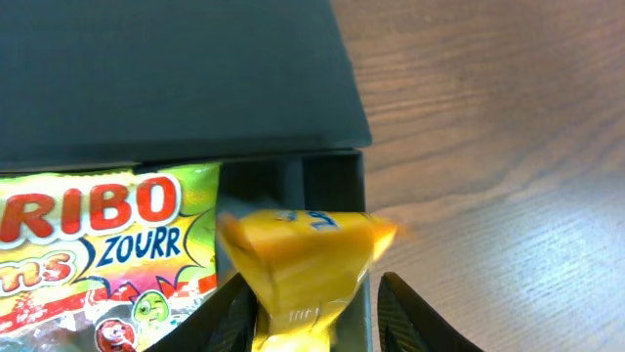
Operator: How far is the Haribo bag @ [98, 235] displaced sideways from the gripper fingers? Report lengths in inches.
Robot: left: 3.9
Operator: How far from the camera would you say the Haribo bag @ [98, 235] is? Report lengths in inches. Just the number.
Robot: 5.7
Operator: How far must the fingertips go to be at the yellow packet @ [304, 259]? Report lengths in inches. Just the number.
Robot: 0.8
